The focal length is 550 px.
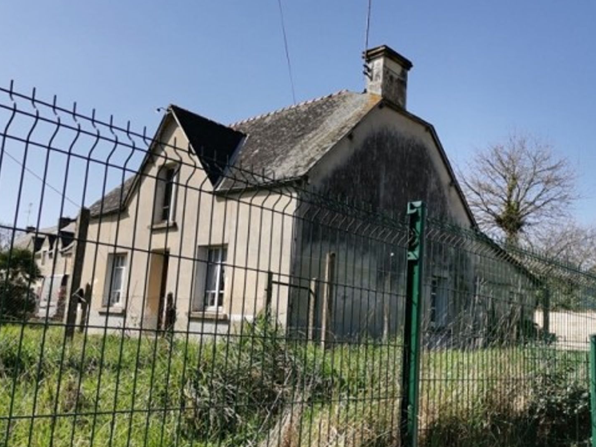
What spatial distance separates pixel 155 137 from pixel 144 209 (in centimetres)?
1235

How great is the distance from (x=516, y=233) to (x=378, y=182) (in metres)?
16.7

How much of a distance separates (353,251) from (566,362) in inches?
113

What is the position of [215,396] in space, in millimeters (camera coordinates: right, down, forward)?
(-625, 1304, 4116)

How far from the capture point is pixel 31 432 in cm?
213

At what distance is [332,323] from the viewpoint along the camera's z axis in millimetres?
3793

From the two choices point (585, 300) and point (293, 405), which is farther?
point (585, 300)

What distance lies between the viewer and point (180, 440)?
11.7 ft

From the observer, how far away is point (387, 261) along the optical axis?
409 centimetres

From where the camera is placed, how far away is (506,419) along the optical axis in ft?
15.4

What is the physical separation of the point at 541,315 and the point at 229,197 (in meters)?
3.75

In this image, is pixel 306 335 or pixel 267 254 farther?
pixel 267 254

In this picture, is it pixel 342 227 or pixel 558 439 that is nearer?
pixel 342 227

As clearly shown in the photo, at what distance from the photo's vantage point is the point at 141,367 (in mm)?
4982

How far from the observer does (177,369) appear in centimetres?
471

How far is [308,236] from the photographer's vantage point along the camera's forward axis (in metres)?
3.85

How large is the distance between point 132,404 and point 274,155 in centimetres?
1183

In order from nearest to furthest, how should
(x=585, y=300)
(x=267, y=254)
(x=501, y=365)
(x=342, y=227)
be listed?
(x=342, y=227) → (x=501, y=365) → (x=585, y=300) → (x=267, y=254)

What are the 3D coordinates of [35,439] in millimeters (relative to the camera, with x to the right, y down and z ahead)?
(-1574, 1294, 3205)

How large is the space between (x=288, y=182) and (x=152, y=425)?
6.19ft

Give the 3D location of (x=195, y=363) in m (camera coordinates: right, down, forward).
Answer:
(-0.90, 1.23, 4.77)

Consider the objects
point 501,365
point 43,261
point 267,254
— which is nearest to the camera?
point 501,365

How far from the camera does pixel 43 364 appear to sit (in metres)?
4.59
